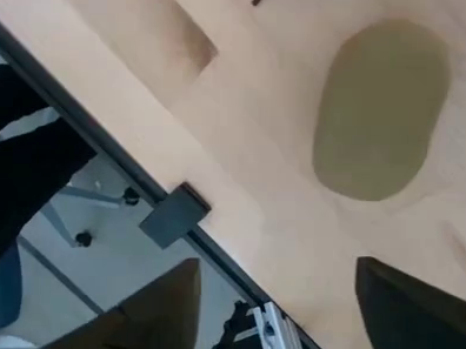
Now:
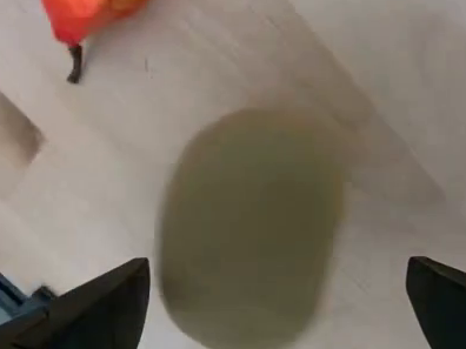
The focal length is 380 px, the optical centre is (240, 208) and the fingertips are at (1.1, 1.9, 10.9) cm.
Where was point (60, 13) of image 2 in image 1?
out of view
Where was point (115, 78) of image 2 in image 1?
[287, 0]
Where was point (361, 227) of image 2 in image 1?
[461, 108]
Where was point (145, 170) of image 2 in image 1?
[300, 74]
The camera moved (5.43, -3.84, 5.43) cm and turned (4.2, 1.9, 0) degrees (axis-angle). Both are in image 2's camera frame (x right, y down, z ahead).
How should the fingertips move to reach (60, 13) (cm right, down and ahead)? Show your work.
Match in image 1: out of view, so can't triangulate
Depth ≈ 9.4 cm
Right of the camera = (x - centre x) * depth / focal length = (60 - 240) * 9.4 / 380 = -4.5 cm
Down from the camera = (y - centre y) * depth / focal length = (13 - 208) * 9.4 / 380 = -4.8 cm
From the fingertips = (right, down, depth) - fingertips = (-4.5, -4.8, 9.4) - (1.1, 1.9, 10.9) = (-5.6, -6.7, -1.5) cm
Between the fingers? no
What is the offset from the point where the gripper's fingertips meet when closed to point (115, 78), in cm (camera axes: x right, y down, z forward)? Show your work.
Match in image 1: (287, 0)
Lens distortion: small
Without the rotation = (287, 0) rotated by (-4.2, -1.9, 0) degrees = (273, 36)
Shift in x = 273 - 115 = 158 px
Pixels from centre = 273 - 240 = 33 px
Depth = (focal length * move right - pixels from centre * move ahead) / shift = (380 * 5.43 - 33 * 5.43) / 158 = (2063.4 - 179.19) / 158 = 1884.21 / 158 = 11.9 cm
Right of the camera = (x - centre x) * depth / focal length = (115 - 240) * 11.9 / 380 = -3.9 cm
Down from the camera = (y - centre y) * depth / focal length = (78 - 208) * 11.9 / 380 = -4.1 cm
From the fingertips = (right, down, depth) - fingertips = (-3.9, -4.1, 11.9) - (1.1, 1.9, 10.9) = (-5.0, -6.0, 1.0) cm
Between the fingers? no
